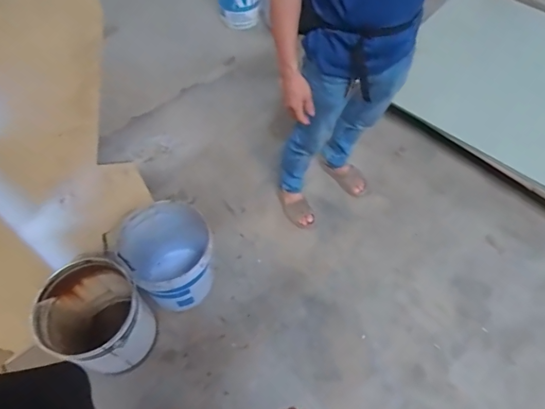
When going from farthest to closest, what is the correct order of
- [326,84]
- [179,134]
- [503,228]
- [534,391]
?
1. [179,134]
2. [503,228]
3. [534,391]
4. [326,84]

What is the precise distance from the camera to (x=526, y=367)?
1473 mm

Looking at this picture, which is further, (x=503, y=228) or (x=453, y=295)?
(x=503, y=228)

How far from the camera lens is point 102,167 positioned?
1.233 m

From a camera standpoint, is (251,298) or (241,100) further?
(241,100)

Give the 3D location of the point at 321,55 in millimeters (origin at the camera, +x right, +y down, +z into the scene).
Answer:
(135, -411, 1111)

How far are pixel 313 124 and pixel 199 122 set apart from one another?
95.0 cm

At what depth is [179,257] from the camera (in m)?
1.568

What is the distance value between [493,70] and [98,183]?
2.225 meters

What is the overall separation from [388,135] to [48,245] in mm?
1377

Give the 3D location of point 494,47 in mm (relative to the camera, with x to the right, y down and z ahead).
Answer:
(1274, -899, 2299)

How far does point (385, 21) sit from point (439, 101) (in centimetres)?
163.6

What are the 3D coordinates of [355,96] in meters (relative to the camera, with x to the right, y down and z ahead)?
(0.272, -0.353, 1.310)

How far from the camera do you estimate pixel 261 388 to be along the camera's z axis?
54.60 inches

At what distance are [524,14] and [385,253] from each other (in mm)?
1572

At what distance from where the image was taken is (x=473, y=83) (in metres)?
2.416

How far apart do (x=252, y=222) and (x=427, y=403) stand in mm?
899

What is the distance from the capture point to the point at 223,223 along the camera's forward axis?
66.99 inches

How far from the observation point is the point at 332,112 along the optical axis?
1.235 meters

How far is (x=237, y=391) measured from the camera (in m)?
1.379

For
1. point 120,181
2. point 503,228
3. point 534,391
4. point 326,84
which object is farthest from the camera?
point 503,228

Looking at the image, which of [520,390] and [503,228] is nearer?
[520,390]

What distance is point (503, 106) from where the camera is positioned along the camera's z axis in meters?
2.357
